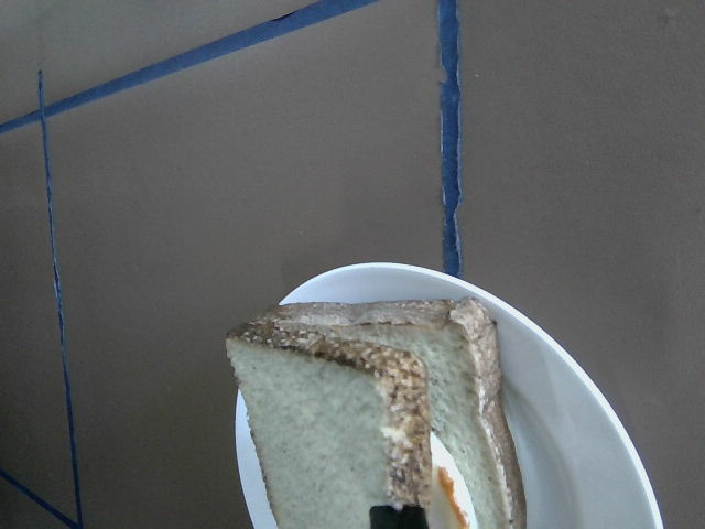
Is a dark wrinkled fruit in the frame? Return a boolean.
False

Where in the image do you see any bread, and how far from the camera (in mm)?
(318, 430), 159 mm

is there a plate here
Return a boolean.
True

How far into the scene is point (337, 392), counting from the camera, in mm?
153

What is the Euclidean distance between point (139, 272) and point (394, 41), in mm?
260

